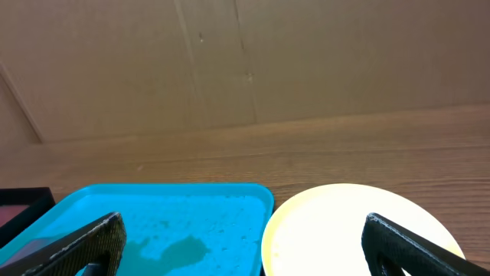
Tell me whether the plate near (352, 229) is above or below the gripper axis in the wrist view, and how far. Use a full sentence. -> From the hand camera's perspective, the plate near (352, 229) is offset from the gripper centerline by 14.6 cm down.
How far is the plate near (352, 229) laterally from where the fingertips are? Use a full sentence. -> The horizontal offset in the image from the tool tip to the plate near (352, 229) is 12.7 cm to the right.
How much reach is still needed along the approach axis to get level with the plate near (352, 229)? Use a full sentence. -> Along where the gripper points, the separation between its tips and the plate near (352, 229) is 14.6 cm.
